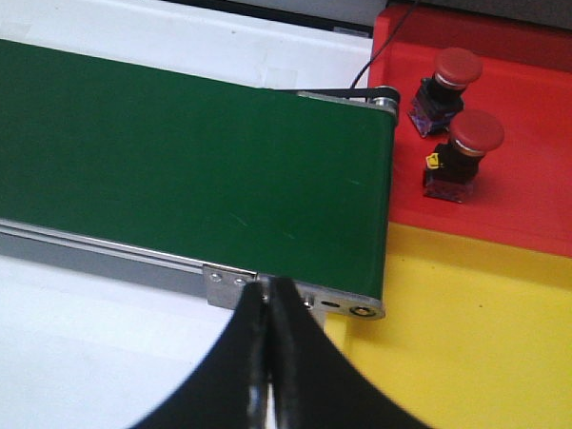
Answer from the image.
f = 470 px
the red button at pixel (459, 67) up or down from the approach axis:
up
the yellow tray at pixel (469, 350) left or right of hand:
right
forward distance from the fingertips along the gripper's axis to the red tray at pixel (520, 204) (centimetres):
27.3
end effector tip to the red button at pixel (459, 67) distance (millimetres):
326
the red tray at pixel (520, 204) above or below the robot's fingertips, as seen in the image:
above
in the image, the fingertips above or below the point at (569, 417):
above
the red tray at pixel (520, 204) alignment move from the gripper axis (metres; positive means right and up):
(0.211, -0.081)
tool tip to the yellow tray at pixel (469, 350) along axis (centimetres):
17.5
